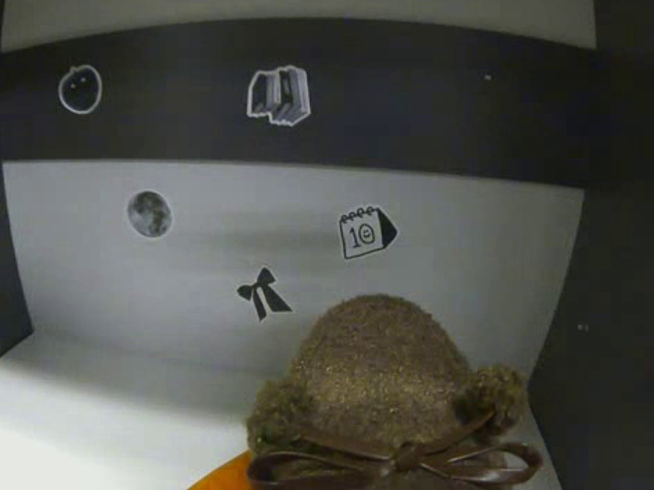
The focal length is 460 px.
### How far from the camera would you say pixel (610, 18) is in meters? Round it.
0.22

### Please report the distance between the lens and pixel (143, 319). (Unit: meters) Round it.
0.37

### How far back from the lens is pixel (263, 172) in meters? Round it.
0.31

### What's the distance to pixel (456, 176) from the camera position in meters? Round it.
0.30

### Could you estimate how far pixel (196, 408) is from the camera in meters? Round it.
0.32

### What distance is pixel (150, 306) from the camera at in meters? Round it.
0.36

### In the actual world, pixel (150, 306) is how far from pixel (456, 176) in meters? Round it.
0.28

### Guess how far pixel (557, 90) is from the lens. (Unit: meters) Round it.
0.27

